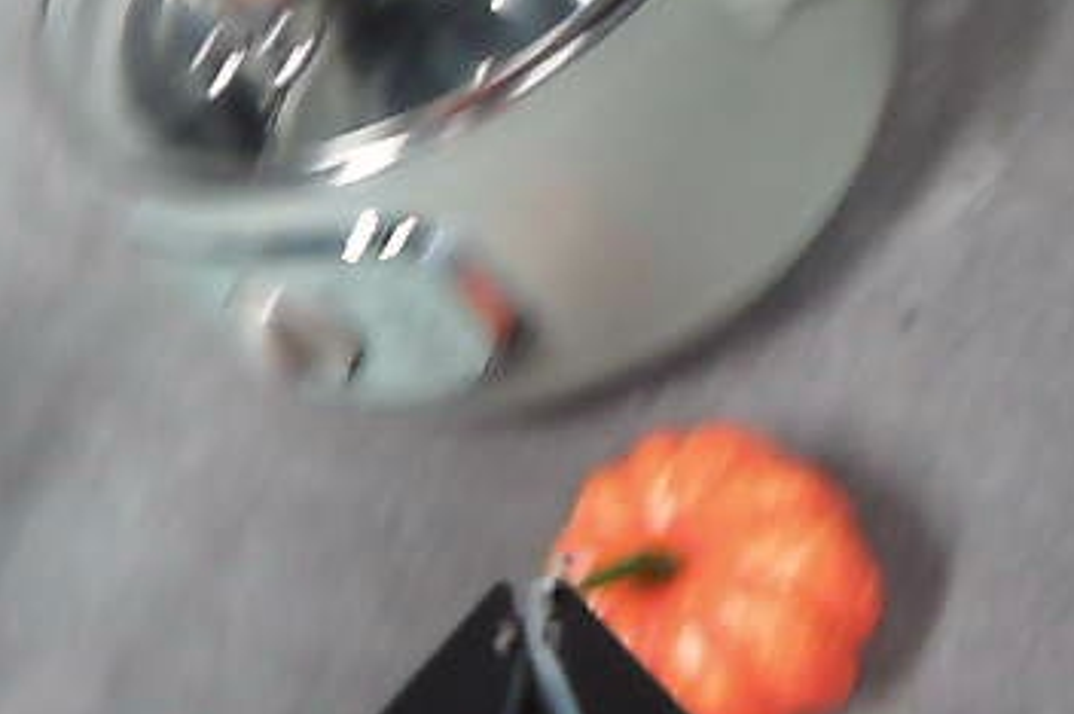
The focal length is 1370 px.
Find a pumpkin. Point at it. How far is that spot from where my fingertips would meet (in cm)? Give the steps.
Where the fingertips would meet: pixel (529, 617), depth ≈ 13.4 cm
Pumpkin: pixel (727, 575), depth ≈ 32.9 cm
Ahead = object depth - fingertip depth = 32.9 - 13.4 = 19.5 cm
Right of the fingertips ≈ 4.7 cm
Down from the fingertips ≈ 2.8 cm
Straight-line distance = √(ahead² + right² + down²) = √(19.5² + 4.7² + 2.8²) = 20.3 cm
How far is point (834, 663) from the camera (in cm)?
32.6
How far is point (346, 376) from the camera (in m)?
0.389
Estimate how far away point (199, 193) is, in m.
0.355
